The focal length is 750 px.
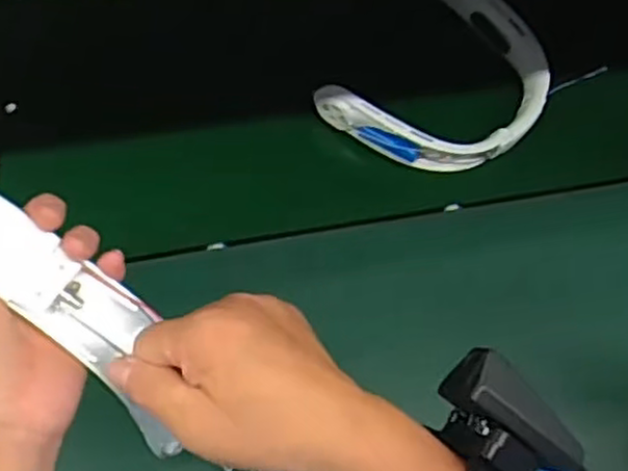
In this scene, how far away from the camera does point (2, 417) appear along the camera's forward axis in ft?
1.14

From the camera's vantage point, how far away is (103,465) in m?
0.75

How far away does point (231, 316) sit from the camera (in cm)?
34.5

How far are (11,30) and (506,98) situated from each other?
0.54 metres

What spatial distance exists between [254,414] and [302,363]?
0.03 meters

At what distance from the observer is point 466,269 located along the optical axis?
89.4 centimetres

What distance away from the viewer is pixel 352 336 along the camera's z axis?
83.8 cm

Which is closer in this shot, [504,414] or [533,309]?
[504,414]

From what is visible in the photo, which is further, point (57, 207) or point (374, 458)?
point (57, 207)

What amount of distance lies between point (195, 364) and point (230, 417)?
0.092 ft

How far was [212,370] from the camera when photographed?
0.33 meters

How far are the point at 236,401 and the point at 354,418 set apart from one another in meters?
0.05

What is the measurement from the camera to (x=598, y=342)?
934 millimetres

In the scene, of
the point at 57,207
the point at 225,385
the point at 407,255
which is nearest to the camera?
the point at 225,385

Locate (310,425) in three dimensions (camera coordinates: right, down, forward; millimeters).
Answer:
(-2, 84, 333)

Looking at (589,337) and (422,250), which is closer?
(422,250)

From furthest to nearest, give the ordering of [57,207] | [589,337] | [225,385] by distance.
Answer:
[589,337] → [57,207] → [225,385]

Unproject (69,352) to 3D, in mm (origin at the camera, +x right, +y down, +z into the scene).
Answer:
(-127, 61, 387)

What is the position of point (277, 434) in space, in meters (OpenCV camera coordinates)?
(-0.016, 0.086, 0.329)

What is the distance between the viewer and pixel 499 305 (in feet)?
3.00

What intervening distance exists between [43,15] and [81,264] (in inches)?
18.22

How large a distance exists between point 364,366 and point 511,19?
0.42 meters

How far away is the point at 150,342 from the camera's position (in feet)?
1.16
